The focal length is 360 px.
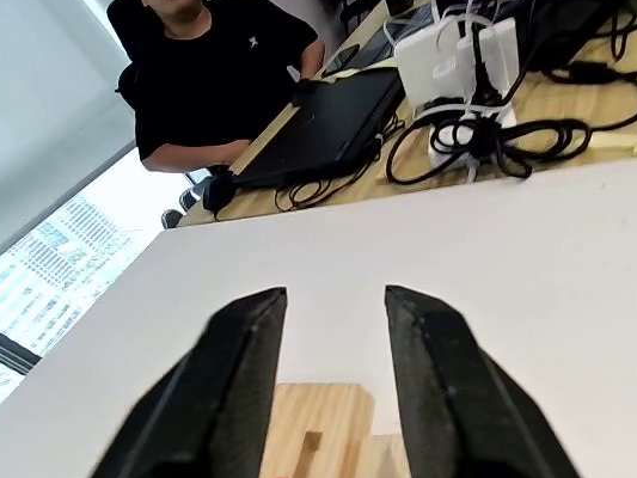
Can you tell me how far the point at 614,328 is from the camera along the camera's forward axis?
0.664 ft

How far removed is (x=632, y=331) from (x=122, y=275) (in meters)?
0.657

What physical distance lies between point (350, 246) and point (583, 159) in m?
0.228

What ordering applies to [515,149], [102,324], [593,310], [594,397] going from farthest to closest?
[102,324] → [515,149] → [593,310] → [594,397]

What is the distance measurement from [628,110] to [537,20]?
0.806ft

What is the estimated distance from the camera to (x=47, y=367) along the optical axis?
19.79 inches

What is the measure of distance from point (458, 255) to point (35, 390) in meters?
0.545

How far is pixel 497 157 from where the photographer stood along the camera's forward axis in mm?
341

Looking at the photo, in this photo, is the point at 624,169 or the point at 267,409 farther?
the point at 624,169

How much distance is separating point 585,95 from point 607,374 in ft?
1.112

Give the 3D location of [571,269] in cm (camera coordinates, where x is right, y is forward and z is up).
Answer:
(17.5, 24.3, -2.1)

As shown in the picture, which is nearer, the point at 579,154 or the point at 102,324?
the point at 579,154

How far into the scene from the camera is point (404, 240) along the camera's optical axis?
34.9 centimetres

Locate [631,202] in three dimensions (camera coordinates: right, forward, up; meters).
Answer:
(0.229, 0.260, 0.027)

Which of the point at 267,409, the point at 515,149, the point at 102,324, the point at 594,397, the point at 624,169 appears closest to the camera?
the point at 267,409

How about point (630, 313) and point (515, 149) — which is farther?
point (515, 149)

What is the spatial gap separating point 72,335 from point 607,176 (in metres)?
0.673

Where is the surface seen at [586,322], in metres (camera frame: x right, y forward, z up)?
(0.164, 0.213, -0.051)

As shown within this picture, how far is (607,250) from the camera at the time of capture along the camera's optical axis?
0.791 ft

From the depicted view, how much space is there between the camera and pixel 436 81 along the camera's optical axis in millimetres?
450

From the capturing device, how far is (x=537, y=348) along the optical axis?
0.705 ft

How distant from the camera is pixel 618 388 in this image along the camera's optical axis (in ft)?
0.588

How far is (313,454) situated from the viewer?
0.676 feet
